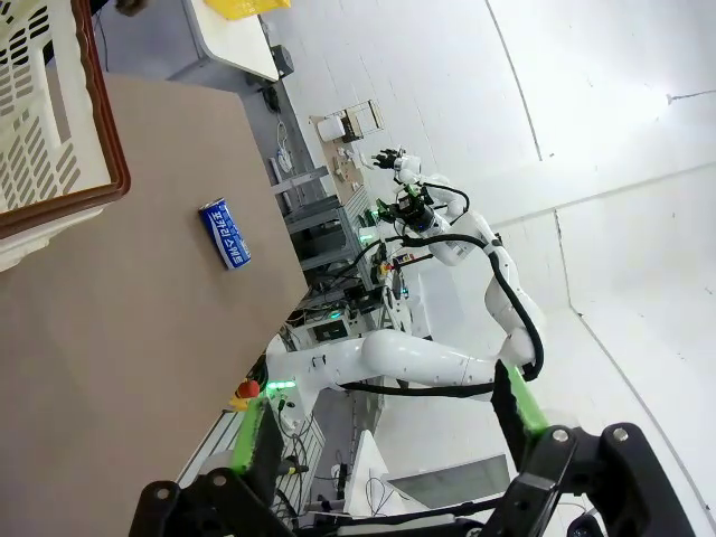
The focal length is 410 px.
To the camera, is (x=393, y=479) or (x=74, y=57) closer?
(x=74, y=57)

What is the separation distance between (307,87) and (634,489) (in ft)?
14.86

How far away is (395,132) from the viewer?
13.394 feet

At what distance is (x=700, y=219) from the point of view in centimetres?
365.7

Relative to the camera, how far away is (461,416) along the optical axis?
382.9 cm

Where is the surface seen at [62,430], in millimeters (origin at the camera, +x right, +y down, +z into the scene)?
(-319, 167, 329)

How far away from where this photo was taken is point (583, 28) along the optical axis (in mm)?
3160

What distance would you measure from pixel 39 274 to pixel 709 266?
5.84 m

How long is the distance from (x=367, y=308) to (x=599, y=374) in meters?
2.37

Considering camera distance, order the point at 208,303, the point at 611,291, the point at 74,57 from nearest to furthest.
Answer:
the point at 74,57
the point at 208,303
the point at 611,291

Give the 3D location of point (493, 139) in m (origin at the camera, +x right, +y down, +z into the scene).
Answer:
(1.395, -1.407, 3.894)

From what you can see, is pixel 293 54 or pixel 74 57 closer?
pixel 74 57

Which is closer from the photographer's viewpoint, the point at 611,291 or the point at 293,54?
the point at 293,54

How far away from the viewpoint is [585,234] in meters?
4.10

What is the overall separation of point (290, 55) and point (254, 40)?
310.5 centimetres

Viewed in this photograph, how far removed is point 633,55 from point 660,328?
2912 millimetres

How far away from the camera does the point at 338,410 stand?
11.637ft

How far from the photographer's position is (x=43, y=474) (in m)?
0.28

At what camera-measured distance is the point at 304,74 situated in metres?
3.98

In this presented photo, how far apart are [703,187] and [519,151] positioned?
96.93 inches

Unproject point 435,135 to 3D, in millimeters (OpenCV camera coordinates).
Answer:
(796, -1449, 4014)

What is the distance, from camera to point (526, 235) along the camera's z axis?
14.020 ft

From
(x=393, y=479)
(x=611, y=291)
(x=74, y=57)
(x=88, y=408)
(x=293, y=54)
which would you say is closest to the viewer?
(x=74, y=57)
